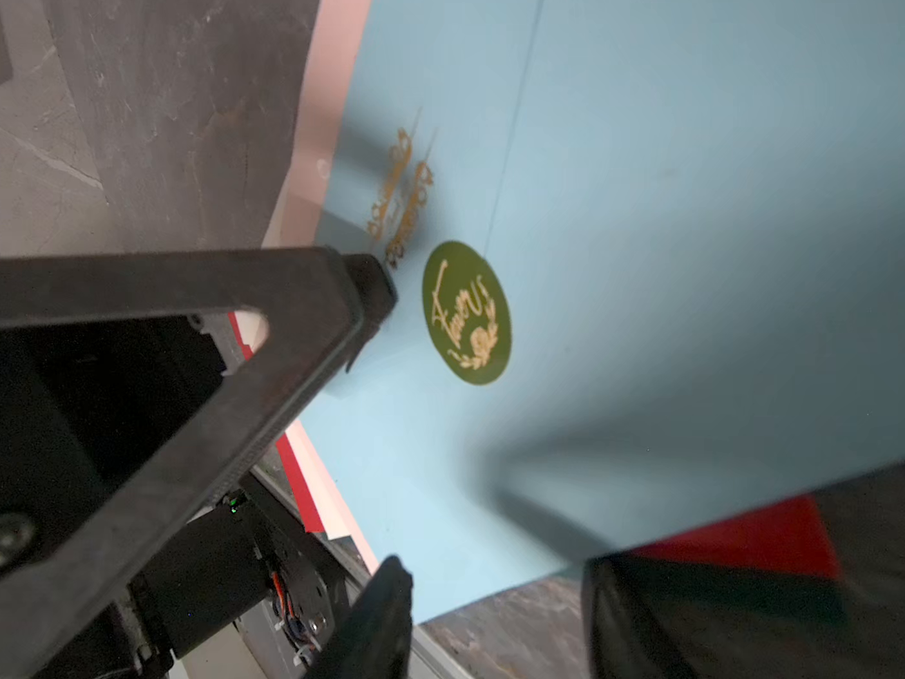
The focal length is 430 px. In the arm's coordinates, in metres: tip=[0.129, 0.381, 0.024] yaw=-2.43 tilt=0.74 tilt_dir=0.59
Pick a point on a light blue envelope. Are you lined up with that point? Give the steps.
Light blue envelope: pixel (786, 165)
Where the gripper would land if lowered straight down: (542, 539)
Gap right in the picture: about 0.034 m
Gap up in the picture: about 0.080 m
Picture right, in the arm's axes = (cos(yaw), sin(yaw)) = (cos(-2.43), sin(-2.43)) = (-0.757, -0.653)
Picture up, in the arm's axes = (-sin(yaw), cos(yaw)) = (0.653, -0.757)
Move = gap right * picture right + gap up * picture up = 0.034 * (-0.757, -0.653) + 0.080 * (0.653, -0.757) = (0.027, -0.083) m
New position = tip + move = (0.129, 0.381) + (0.027, -0.083) = (0.156, 0.298) m
Length of the move = sqrt(0.027^2 + (-0.083)^2) = 0.087 m
Lined up (within 0.02 m)? 0.087 >= 0.02, so no
